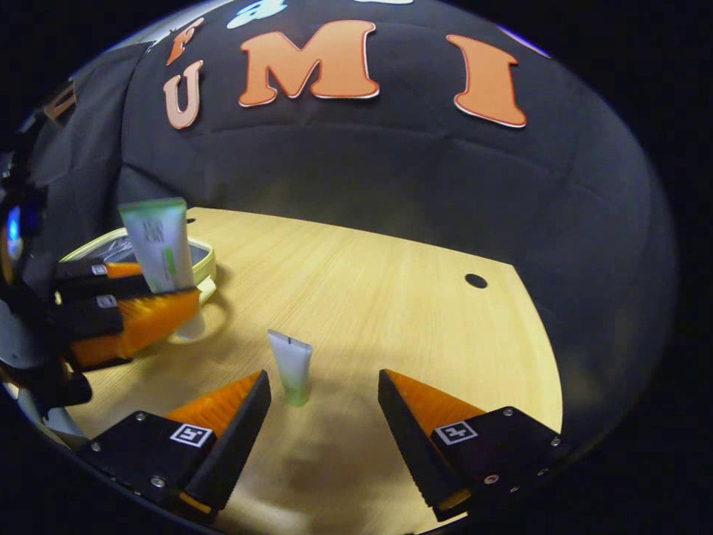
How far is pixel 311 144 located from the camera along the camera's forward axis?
467 millimetres

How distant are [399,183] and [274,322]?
39.8 cm

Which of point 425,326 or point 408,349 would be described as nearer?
point 408,349

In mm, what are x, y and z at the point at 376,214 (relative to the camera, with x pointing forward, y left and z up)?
(550, -51, 141)

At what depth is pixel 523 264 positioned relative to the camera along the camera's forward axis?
49.6 centimetres

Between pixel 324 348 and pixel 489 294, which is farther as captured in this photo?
pixel 489 294

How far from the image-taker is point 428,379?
9.82 inches

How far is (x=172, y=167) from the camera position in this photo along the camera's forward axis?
588 millimetres

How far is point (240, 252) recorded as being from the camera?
0.458 metres

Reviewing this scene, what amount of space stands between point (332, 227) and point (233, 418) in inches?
21.87

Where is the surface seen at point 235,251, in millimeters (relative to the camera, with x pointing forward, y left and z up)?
(459, 256, 41)

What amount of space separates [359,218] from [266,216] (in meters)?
0.278

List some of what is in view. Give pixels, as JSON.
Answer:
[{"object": "small white tube", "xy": [292, 368]}, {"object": "big green tube", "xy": [158, 241]}, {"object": "suitcase", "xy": [206, 256]}]

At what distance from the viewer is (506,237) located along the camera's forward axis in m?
0.475

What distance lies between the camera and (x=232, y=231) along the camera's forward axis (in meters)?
0.545

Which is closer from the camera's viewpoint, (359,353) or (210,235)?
(359,353)

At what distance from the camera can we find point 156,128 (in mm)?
481

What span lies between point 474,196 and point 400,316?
1.090 ft
